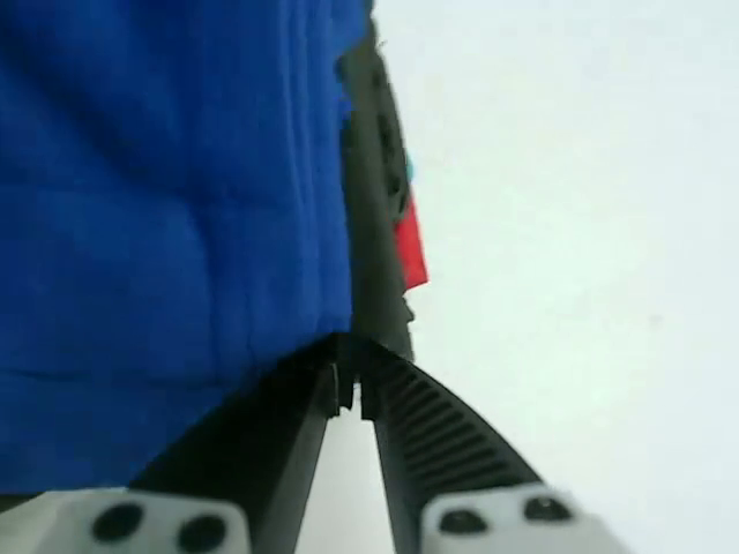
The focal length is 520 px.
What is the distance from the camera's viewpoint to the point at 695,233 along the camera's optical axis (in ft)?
0.585

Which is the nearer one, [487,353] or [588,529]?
[588,529]

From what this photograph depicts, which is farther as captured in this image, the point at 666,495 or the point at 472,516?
the point at 666,495

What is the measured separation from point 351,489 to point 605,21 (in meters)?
0.178

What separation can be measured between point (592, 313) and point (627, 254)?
23 mm

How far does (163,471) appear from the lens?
84 mm

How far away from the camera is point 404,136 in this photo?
17.0 centimetres

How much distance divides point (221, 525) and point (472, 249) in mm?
124

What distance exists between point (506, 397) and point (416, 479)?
0.342 feet

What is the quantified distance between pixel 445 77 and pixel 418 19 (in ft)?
0.065

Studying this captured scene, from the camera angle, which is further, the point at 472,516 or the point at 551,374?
the point at 551,374

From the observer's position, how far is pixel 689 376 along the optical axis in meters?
0.184

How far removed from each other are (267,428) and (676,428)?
15.7 centimetres

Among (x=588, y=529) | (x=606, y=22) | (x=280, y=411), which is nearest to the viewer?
(x=588, y=529)

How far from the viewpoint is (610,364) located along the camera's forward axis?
0.598ft

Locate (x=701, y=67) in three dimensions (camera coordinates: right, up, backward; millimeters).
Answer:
(105, 69, -171)

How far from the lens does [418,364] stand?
179 millimetres

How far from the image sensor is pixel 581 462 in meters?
0.186

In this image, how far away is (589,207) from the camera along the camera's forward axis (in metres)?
0.176

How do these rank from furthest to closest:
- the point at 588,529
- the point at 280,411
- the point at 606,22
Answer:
the point at 606,22 > the point at 280,411 > the point at 588,529

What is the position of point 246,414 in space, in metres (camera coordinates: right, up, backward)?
(-0.026, -0.026, -0.100)

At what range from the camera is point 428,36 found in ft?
0.548

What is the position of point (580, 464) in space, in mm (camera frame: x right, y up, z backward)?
(70, -67, -186)
